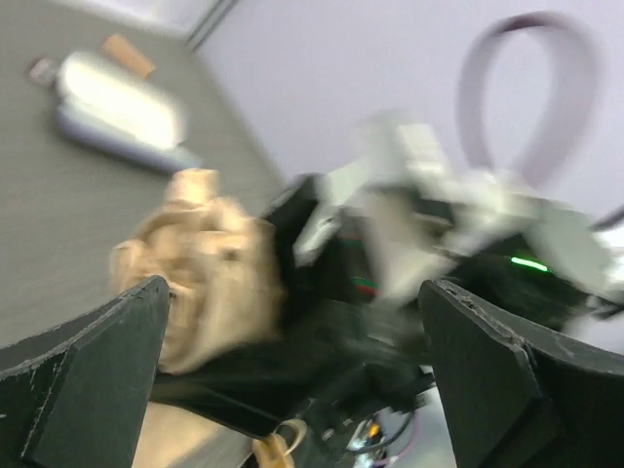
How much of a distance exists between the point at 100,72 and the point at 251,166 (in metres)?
0.308

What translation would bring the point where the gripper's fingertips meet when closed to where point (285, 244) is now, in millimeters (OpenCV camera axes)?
(-11, -13, 75)

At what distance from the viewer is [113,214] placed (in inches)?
19.51

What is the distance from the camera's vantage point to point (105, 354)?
9.8 cm

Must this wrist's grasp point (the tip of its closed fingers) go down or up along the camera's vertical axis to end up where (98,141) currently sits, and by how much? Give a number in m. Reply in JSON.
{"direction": "up", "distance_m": 0.129}

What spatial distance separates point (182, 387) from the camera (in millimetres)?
196

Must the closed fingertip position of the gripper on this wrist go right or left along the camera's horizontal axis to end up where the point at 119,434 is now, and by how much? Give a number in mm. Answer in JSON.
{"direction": "left", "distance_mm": 45}

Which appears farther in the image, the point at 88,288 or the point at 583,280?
the point at 88,288

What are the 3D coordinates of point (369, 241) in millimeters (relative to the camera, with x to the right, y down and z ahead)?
(25, 3, 184)

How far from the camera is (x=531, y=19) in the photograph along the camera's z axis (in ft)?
2.260

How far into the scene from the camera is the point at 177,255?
0.182 meters

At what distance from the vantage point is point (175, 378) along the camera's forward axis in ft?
0.635

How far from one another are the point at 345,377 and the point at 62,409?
120mm

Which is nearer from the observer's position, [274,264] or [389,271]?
[389,271]

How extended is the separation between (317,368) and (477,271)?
0.093 m

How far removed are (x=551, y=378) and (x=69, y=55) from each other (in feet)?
2.348

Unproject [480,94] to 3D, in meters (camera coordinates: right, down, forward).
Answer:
(0.296, -0.246, 0.738)

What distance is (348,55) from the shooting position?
0.821 meters

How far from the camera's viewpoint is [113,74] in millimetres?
652

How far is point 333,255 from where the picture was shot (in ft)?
0.659

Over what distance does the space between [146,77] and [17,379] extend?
2.452 ft

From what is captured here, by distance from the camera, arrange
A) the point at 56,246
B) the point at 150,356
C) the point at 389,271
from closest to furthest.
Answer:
the point at 150,356, the point at 389,271, the point at 56,246

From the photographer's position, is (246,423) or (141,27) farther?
(141,27)

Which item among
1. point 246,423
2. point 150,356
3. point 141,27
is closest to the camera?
point 150,356

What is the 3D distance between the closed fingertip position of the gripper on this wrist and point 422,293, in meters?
0.042

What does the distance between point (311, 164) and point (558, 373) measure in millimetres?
835

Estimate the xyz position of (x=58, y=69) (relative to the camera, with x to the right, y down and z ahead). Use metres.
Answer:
(-0.344, -0.223, 0.565)
